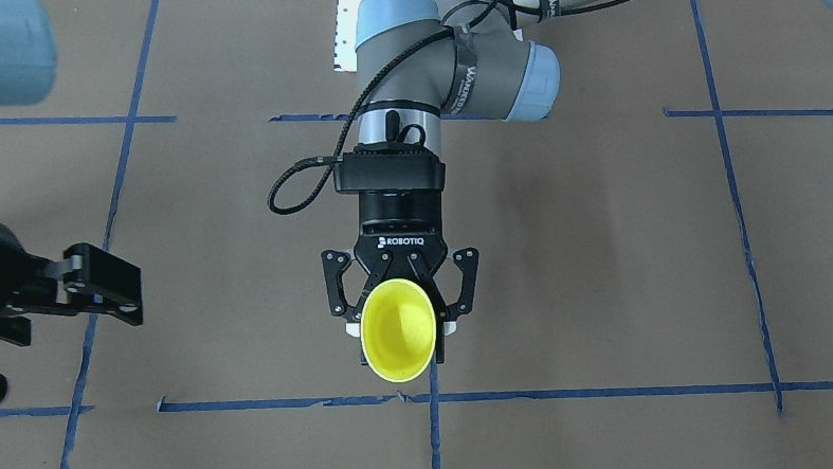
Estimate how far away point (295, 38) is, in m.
1.042
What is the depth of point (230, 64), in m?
1.016
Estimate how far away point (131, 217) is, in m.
0.915
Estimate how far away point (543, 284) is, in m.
0.895
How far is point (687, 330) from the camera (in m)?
0.882
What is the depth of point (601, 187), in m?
0.963
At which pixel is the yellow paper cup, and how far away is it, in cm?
(397, 330), 63.3 cm
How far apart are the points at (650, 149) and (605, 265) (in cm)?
19.3
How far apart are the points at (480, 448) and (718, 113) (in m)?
0.579
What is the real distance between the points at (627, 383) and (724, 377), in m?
0.116
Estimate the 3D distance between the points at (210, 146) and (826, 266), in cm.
81.0
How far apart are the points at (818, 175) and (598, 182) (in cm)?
30.1
